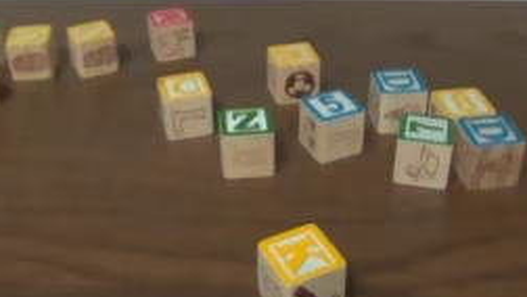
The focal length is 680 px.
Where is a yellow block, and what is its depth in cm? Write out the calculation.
Location: (300, 252)
Edges: (272, 265), (331, 242)
Span in pixels = √((331 - 272)² + (265 - 242)²) = 63 px
Actual span ≈ 2.9 cm
Distance = focal length · actual span / span in pixels = 680 · 2.9 / 63 = 31.3 cm
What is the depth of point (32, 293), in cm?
32.4
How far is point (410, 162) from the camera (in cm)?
38.1
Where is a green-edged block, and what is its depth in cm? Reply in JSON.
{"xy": [243, 122], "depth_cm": 39.0}
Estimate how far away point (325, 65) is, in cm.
51.0
